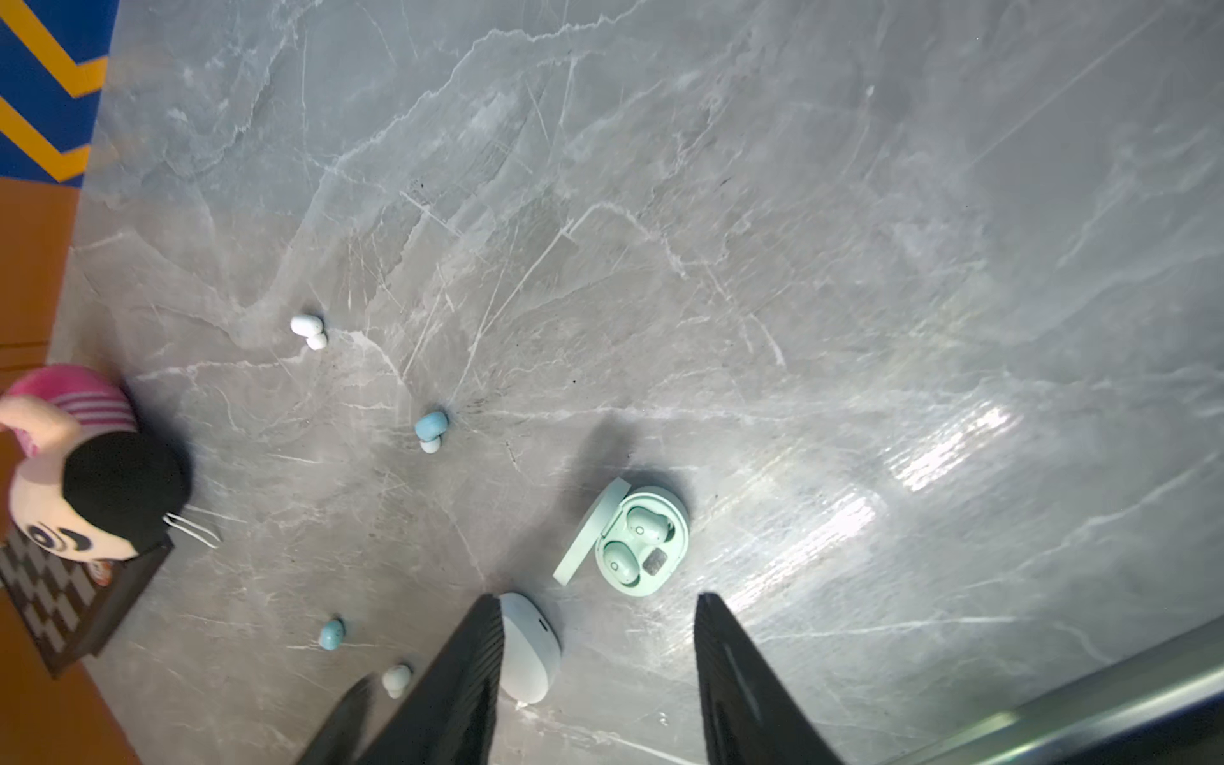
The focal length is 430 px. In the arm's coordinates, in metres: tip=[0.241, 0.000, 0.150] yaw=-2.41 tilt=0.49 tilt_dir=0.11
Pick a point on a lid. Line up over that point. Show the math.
Lid: at (605, 505)
Where the gripper would land: (702, 424)
Gap right in the image ≈ -0.043 m
Gap up in the image ≈ -0.038 m
Image right, in the arm's axes = (cos(yaw), sin(yaw)) = (cos(-2.41), sin(-2.41)) = (-0.744, -0.668)
Image up, in the arm's axes = (-sin(yaw), cos(yaw)) = (0.668, -0.744)
Move = gap right × image right + gap up × image up = -0.043 × (-0.744, -0.668) + (-0.038) × (0.668, -0.744) = (0.007, 0.057) m
New position = tip + move = (0.241, 0.000) + (0.007, 0.057) = (0.248, 0.057) m
Length of the move = √(0.007² + 0.057²) = 0.057 m
Lined up before moving (within 0.02 m)? 0.057 ≥ 0.02, so no
